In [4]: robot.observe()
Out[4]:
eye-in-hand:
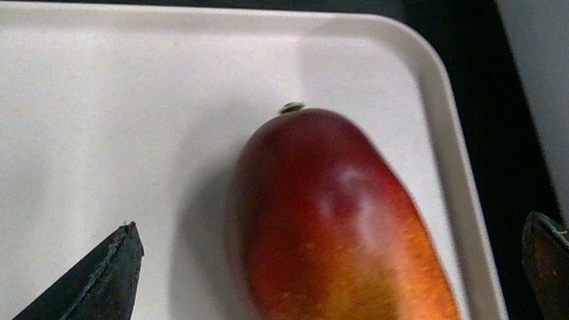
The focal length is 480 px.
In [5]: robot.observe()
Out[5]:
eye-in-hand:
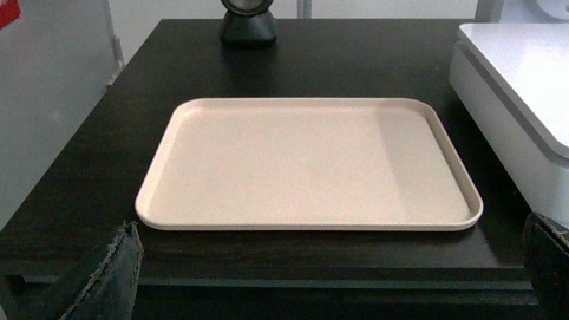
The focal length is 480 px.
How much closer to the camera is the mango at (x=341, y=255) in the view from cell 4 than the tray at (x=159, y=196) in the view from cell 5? 32.0 cm
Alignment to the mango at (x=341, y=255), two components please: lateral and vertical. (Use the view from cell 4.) Right: 0.5 cm and down: 2.4 cm
